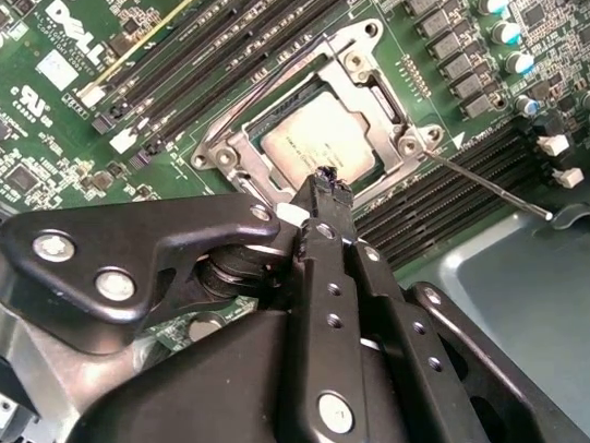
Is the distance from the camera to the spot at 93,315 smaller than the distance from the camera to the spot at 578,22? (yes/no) Yes.
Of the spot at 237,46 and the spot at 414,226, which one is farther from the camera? The spot at 414,226.
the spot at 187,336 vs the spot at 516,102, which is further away The spot at 187,336.
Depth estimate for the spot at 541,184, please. 21.5 cm.
